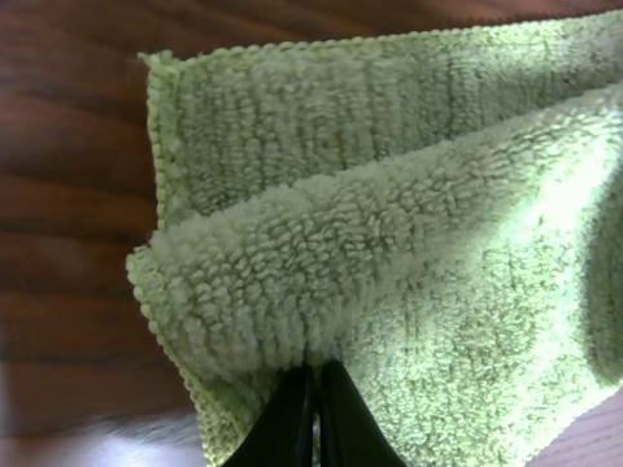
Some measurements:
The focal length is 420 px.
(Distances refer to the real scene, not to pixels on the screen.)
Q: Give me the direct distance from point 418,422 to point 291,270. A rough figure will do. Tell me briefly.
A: Around 5 centimetres, point to point.
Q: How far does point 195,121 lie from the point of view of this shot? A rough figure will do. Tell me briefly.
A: Approximately 8 centimetres.
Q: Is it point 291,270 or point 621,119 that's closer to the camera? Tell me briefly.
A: Should be point 291,270.
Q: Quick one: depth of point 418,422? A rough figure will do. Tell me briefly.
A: Roughly 10 centimetres from the viewpoint.
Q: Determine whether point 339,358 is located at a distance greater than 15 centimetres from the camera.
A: No
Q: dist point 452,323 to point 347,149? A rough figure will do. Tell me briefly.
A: Roughly 5 centimetres.
